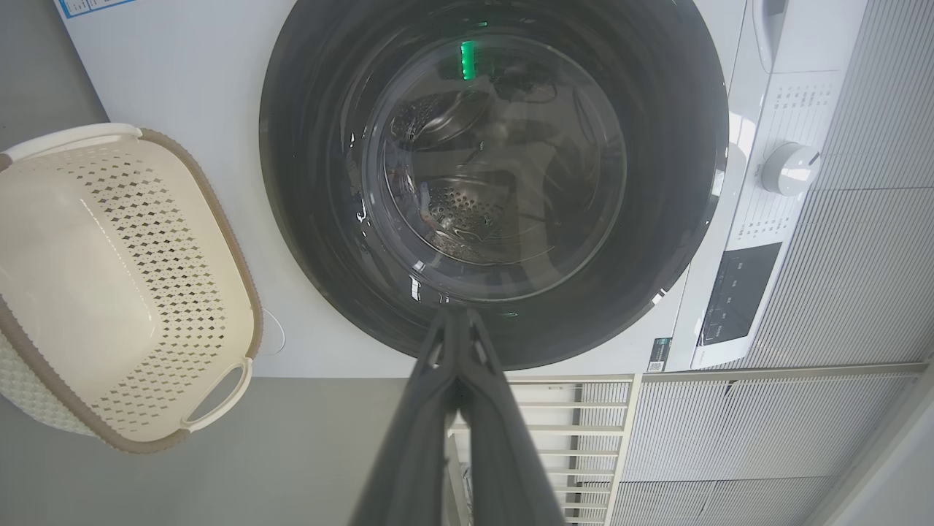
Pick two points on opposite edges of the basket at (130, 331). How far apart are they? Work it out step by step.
Actual span: about 29.6 cm
Opposite edges: (130, 126), (130, 451)
Span in the image = 451 - 126 = 325 px
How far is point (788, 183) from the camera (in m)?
0.370
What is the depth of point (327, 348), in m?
0.533
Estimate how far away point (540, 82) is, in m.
0.356
